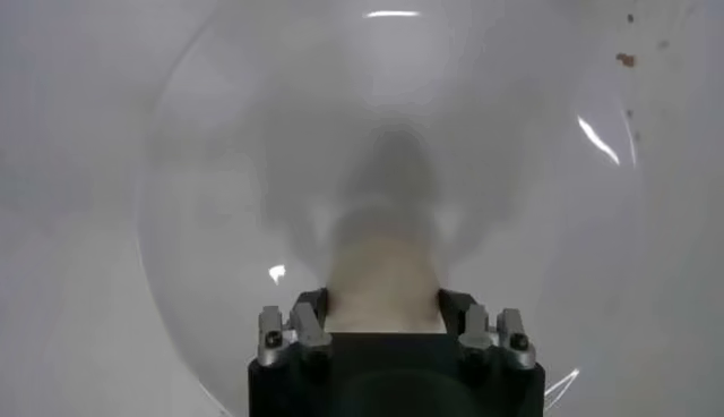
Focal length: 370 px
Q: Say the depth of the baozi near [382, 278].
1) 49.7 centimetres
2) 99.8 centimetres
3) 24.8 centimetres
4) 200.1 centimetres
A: 3) 24.8 centimetres
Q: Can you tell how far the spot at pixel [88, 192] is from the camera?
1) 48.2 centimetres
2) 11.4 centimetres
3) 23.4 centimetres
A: 3) 23.4 centimetres
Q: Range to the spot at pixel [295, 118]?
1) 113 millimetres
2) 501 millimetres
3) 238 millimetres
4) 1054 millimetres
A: 3) 238 millimetres
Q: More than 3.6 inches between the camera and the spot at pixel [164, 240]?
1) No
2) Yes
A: 2) Yes
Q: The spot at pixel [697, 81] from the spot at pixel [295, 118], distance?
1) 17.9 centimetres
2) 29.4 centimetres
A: 2) 29.4 centimetres
